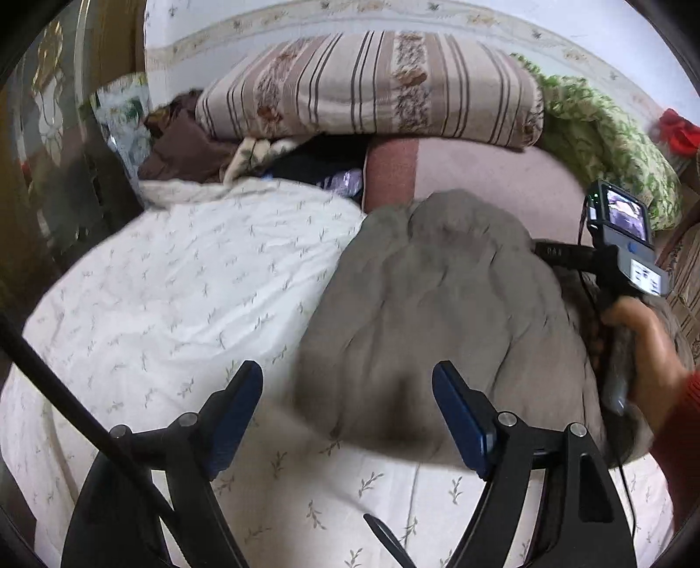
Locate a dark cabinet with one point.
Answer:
(47,174)

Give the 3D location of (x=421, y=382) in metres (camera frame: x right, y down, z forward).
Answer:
(0.049, 0.060, 0.167)

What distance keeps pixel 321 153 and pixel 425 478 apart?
0.611 m

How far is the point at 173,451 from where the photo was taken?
55 millimetres

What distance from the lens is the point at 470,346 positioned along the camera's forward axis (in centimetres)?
17.7

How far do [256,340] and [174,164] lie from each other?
49.8 centimetres

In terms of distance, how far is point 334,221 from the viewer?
475mm

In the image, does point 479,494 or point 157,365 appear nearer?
point 479,494

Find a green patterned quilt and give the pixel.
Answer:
[613,135]

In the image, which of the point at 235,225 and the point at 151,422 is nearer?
the point at 151,422

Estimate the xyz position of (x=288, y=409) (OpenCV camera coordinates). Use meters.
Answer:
(-0.055, 0.107, 0.226)

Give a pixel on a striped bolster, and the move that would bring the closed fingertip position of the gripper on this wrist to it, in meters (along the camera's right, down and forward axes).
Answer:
(372, 88), offset (0.044, -0.410, 0.257)

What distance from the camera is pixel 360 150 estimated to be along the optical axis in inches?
21.56

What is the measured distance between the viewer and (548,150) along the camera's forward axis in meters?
0.463

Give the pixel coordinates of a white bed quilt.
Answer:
(183,297)

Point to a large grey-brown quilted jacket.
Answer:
[442, 315]

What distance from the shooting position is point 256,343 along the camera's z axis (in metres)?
0.277

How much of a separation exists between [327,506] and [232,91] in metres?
0.697

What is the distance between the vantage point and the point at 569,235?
414 millimetres

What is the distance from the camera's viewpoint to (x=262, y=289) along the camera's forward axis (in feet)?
1.115

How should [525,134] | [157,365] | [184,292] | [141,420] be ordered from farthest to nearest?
[525,134] → [184,292] → [157,365] → [141,420]

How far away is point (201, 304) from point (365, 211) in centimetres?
37.9
